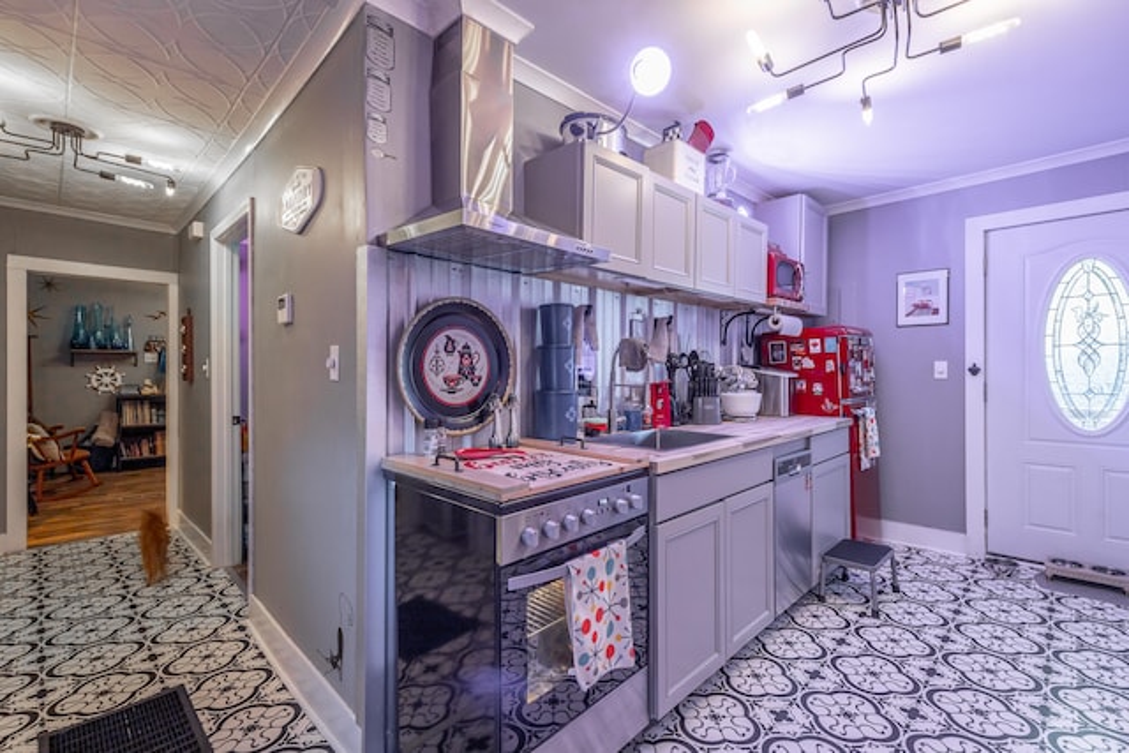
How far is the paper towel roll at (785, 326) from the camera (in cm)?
348.4
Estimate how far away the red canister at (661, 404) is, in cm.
268.0
